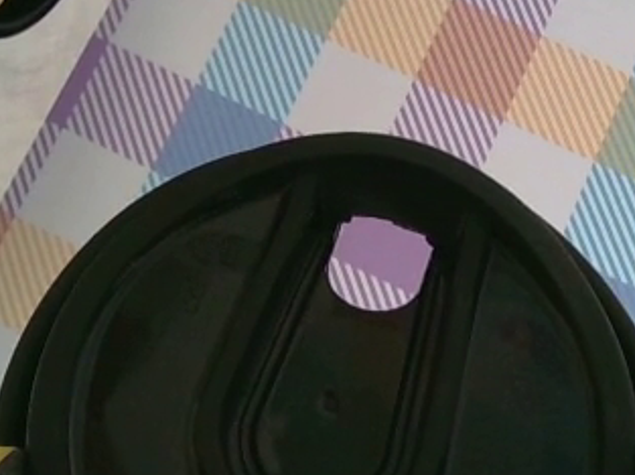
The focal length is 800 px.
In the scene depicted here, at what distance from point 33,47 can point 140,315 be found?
511mm

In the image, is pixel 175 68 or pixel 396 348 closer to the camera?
pixel 396 348

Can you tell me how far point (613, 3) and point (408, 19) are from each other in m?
0.192

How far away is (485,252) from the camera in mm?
104

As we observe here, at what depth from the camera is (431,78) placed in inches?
28.26

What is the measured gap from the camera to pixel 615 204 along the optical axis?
70.8 cm

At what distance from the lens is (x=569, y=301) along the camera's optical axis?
0.097m

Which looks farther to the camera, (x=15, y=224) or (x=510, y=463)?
(x=15, y=224)

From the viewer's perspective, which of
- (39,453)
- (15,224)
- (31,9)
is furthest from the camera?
(15,224)

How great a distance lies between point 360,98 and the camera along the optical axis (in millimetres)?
716

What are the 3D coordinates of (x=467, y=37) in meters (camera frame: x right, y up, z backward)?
(0.138, 0.184, -0.721)

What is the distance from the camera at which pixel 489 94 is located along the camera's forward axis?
717 mm

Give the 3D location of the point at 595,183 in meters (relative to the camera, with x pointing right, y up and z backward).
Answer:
(0.250, 0.049, -0.710)

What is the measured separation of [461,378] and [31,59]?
1.750 ft

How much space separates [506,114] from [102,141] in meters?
0.364

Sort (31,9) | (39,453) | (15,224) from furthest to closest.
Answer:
1. (15,224)
2. (31,9)
3. (39,453)

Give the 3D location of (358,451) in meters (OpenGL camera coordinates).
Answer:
(0.005, -0.025, -0.096)

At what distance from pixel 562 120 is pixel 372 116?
6.82 inches

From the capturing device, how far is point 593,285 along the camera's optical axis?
0.101 m

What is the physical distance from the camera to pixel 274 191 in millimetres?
109

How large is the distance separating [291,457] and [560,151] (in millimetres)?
664

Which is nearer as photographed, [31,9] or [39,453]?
[39,453]

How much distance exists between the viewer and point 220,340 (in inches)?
3.95
